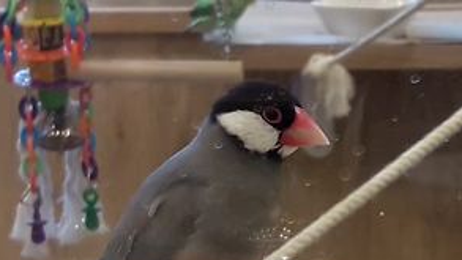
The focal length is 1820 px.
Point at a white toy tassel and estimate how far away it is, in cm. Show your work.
Location: (73, 200)
Endpoints: (70, 243), (74, 150)
Size in pixels = √((74 − 70)² + (243 − 150)²) = 93 px
Physical size ≈ 4.0 cm
Distance from the camera = focal length × physical size / size in pixels = 1820 × 4.0 / 93 = 78.3 cm
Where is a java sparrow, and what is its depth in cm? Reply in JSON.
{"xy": [190, 230], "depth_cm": 61.2}
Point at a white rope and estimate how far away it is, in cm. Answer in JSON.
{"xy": [432, 139], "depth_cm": 83.1}
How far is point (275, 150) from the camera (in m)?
0.614
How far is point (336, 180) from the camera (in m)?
0.758
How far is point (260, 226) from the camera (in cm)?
61.7
